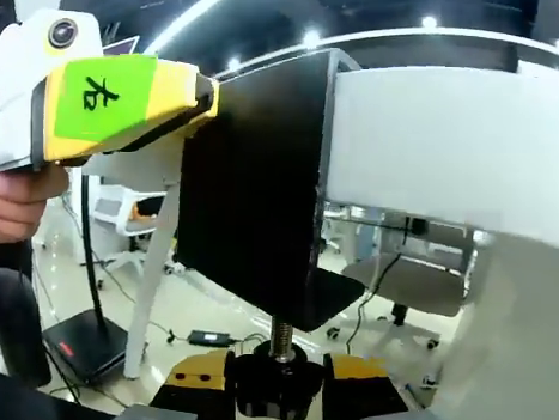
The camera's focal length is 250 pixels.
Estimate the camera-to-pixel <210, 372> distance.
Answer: That's 7.7 cm.
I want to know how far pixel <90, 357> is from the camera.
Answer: Somewhere near 60.9 cm.
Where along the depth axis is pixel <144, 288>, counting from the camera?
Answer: 64.6 cm.
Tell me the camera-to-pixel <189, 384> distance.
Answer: The camera is 6.9 cm from pixel <189, 384>.
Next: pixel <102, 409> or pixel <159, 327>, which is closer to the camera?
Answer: Pretty sure it's pixel <102, 409>.
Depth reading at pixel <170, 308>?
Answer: Somewhere near 123.0 cm.
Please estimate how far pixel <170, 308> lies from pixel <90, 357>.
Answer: Best guess: 62.7 cm.
